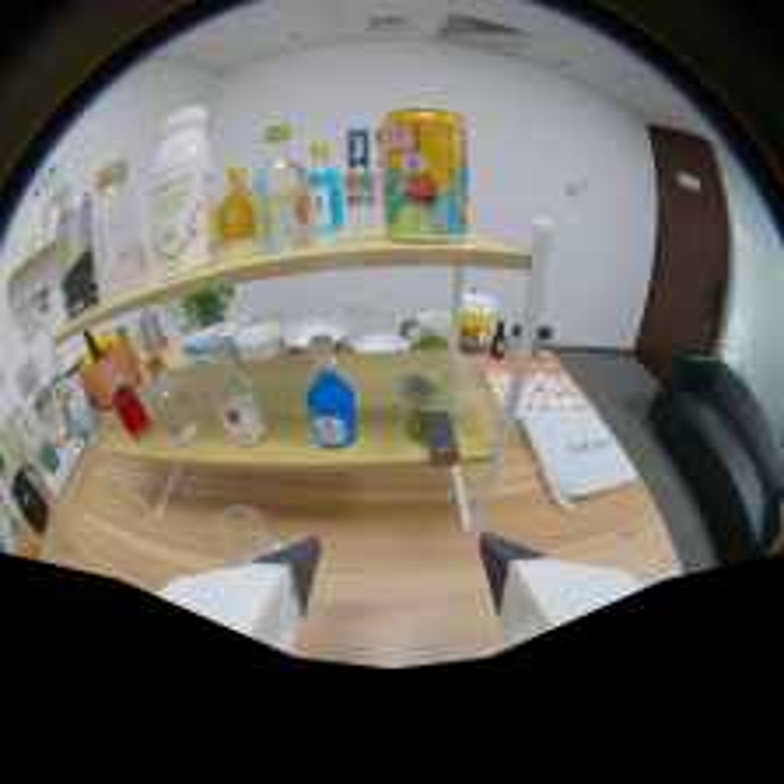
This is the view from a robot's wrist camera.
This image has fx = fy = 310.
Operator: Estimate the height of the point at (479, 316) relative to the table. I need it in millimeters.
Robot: 112
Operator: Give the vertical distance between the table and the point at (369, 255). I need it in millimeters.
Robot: 326
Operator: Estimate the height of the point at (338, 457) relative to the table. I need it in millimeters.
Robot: 159
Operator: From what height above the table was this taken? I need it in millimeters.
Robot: 356
